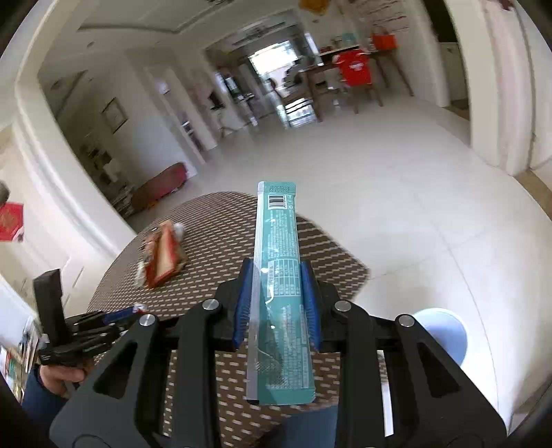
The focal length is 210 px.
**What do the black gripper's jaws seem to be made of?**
Probably plastic

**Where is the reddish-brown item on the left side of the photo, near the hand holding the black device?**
It is on the dark, patterned tabletop.

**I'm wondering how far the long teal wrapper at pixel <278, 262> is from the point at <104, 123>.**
4.3 meters.

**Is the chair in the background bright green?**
No, it's red.

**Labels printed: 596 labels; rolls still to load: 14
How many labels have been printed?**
596 labels

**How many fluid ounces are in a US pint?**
16 fluid ounces

